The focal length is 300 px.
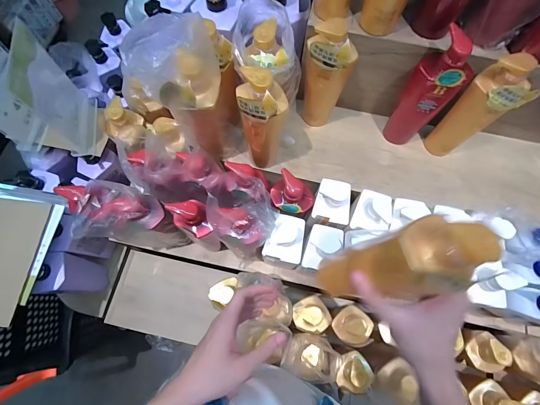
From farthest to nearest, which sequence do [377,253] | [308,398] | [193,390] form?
[308,398], [193,390], [377,253]

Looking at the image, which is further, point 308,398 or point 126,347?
point 126,347

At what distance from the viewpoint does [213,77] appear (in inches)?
18.19

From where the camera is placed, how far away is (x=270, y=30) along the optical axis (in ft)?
1.517

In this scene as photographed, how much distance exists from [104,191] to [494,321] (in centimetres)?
88.0

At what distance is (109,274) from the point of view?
831 millimetres

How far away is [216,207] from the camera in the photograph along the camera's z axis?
1.613 ft

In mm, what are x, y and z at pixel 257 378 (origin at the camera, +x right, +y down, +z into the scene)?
(-18, 248, 429)

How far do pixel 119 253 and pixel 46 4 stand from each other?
2.076 metres

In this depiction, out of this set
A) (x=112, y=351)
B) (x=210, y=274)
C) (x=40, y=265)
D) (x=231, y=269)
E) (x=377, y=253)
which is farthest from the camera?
(x=112, y=351)

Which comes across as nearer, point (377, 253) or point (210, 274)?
point (377, 253)

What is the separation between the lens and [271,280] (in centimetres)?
61.8

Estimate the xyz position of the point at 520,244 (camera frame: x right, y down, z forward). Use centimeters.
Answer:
(44.5, 7.4, 54.3)

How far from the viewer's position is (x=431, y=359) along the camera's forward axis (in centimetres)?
31.7

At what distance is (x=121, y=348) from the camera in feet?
4.695

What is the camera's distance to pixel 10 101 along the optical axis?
0.611 metres

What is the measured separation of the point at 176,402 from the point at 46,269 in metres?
0.457

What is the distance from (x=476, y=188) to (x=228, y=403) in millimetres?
612

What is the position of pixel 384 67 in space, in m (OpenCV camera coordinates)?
(0.212, -0.250, 0.565)

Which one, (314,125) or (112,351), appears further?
(112,351)

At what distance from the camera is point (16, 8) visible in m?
1.766

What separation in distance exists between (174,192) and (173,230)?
0.075 meters

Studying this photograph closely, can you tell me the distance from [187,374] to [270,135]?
0.405 meters
